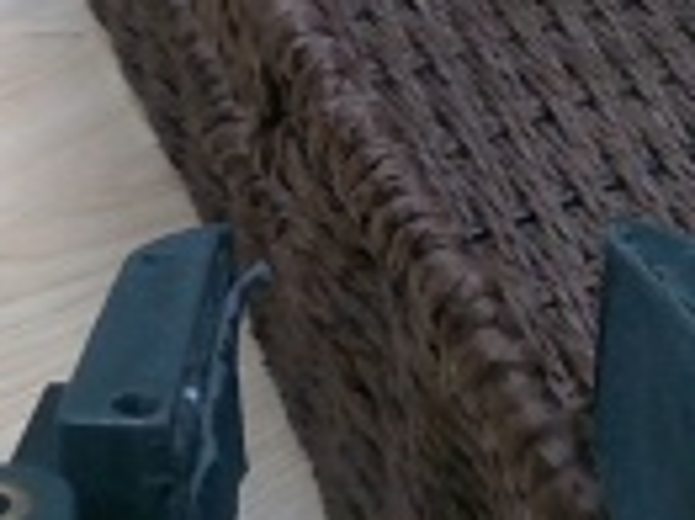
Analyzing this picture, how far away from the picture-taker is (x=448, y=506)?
0.461 ft

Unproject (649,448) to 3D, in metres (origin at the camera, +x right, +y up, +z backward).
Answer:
(0.023, -0.015, -0.090)

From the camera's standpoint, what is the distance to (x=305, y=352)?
20.3cm

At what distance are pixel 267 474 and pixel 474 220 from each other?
7.4cm

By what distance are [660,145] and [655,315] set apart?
19.3 centimetres

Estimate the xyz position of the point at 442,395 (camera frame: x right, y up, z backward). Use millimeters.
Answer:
(10, -14, -123)

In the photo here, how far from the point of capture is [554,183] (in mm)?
266

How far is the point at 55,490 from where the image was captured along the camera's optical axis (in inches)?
2.75

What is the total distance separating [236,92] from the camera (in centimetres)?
19.0

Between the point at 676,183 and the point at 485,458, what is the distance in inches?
6.78

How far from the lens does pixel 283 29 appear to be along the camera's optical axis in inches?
6.11

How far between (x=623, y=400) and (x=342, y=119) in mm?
55

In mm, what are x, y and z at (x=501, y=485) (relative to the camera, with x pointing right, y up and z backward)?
(14, -21, -108)

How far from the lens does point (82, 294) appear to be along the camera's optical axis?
255 millimetres

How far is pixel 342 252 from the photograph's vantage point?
0.16 meters

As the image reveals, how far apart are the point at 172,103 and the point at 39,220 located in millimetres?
46

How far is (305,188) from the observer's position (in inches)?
6.65
